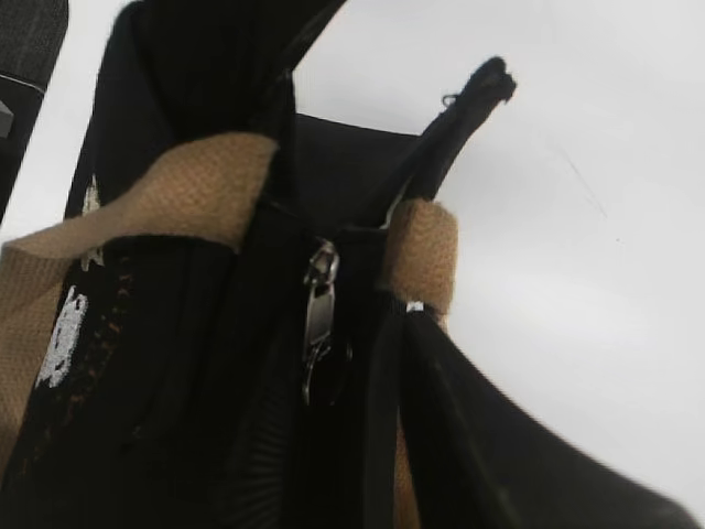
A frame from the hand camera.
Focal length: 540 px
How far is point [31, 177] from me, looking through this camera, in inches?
In camera coordinates, point [31, 177] has a depth of 12.4 inches.
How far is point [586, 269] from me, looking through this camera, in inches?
In camera coordinates, point [586, 269] has a depth of 14.6 inches.
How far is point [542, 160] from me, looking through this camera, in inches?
In camera coordinates, point [542, 160] has a depth of 14.7 inches.
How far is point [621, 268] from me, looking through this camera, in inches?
In camera coordinates, point [621, 268] has a depth of 14.8 inches.
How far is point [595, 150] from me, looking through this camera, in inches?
In camera coordinates, point [595, 150] has a depth of 15.1 inches.
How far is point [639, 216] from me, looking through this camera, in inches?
In camera coordinates, point [639, 216] has a depth of 15.1 inches.
